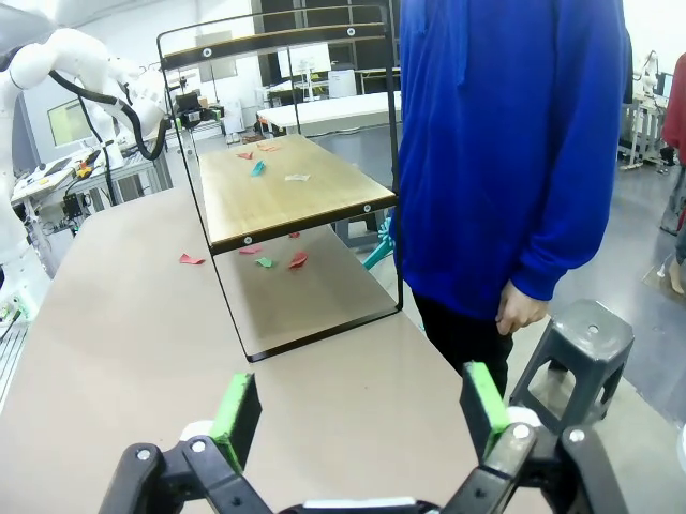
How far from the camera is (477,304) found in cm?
59.5

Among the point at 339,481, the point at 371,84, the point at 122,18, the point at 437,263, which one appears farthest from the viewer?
the point at 371,84

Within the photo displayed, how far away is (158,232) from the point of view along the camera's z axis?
2.586ft

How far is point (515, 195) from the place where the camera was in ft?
1.525

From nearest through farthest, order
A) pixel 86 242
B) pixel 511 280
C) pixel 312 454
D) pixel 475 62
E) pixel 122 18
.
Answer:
pixel 312 454 → pixel 475 62 → pixel 511 280 → pixel 86 242 → pixel 122 18

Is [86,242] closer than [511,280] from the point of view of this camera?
No

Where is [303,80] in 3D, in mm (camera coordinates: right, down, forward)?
(-620, -2873, 5506)

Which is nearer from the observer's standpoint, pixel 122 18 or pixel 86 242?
pixel 86 242

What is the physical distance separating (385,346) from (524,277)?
0.228m

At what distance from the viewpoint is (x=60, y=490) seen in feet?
0.919

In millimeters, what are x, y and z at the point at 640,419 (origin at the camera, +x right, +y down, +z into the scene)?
(1040, 539, 986)

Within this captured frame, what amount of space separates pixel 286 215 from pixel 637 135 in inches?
174.39

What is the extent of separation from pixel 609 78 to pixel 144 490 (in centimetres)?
49.5

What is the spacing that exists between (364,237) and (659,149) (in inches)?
141.65

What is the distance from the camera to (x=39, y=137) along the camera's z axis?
437.7 cm

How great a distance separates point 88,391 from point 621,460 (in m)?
1.384

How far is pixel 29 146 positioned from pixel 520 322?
636.2 cm

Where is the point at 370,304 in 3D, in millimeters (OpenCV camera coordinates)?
(36, 52, 514)

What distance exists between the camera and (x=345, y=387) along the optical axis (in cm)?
39.8

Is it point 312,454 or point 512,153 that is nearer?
point 312,454

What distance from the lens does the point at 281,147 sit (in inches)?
25.10

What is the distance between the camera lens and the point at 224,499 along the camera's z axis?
7.6 cm

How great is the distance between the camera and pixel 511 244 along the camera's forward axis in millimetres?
505
